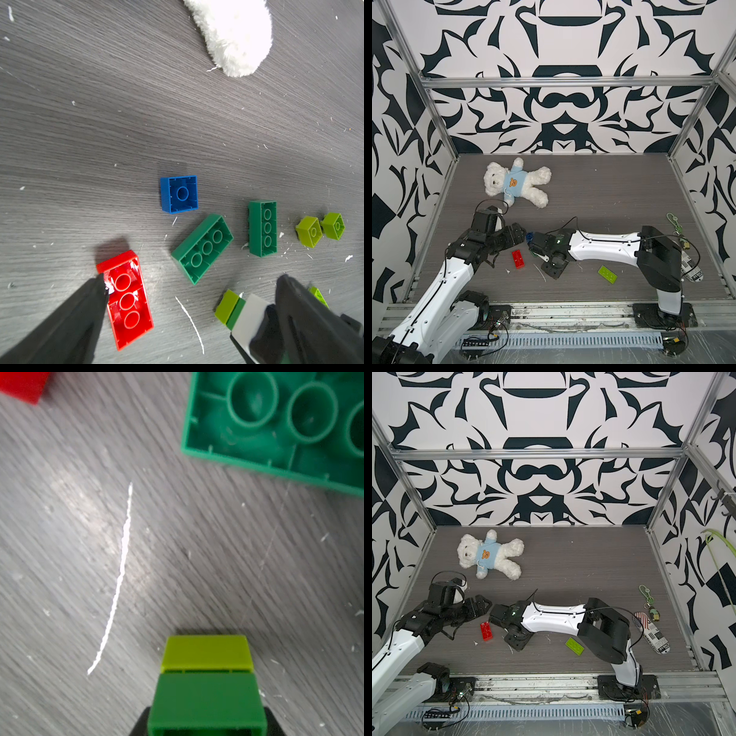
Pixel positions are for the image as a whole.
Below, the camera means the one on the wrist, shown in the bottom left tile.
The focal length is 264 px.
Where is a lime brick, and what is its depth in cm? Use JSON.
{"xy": [206, 654], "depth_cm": 9.5}
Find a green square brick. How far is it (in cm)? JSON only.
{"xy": [208, 723], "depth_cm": 7.2}
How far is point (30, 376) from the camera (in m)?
0.074
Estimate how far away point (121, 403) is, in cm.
8.5
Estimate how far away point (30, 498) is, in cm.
9.4
